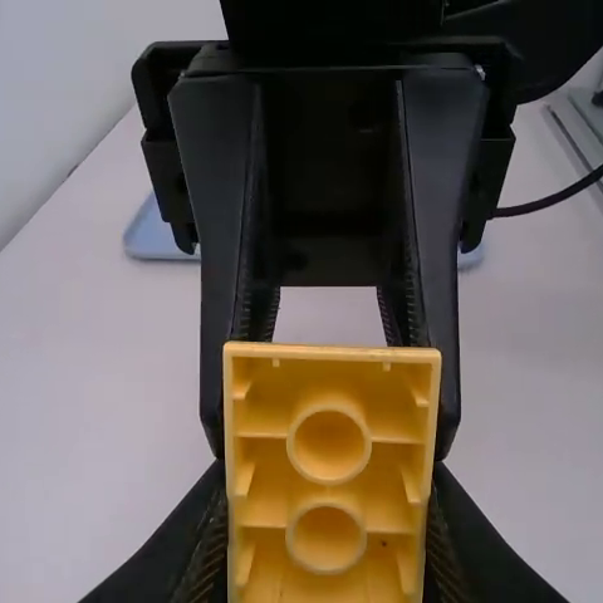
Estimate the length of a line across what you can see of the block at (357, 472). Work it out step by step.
Actual span ≈ 3.3 cm
Endpoints: (226, 472), (431, 472)
Span in pixels = 431 - 226 = 205 px
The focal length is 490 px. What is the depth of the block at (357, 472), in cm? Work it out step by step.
Depth = focal length * actual span / span in pixels = 490 * 3.3 / 205 = 7.9 cm
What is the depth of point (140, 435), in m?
0.363
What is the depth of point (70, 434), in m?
0.366
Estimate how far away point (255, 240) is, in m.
0.102
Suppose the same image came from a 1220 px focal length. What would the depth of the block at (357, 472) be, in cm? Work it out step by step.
Depth = focal length * actual span / span in pixels = 1220 * 3.3 / 205 = 19.6 cm
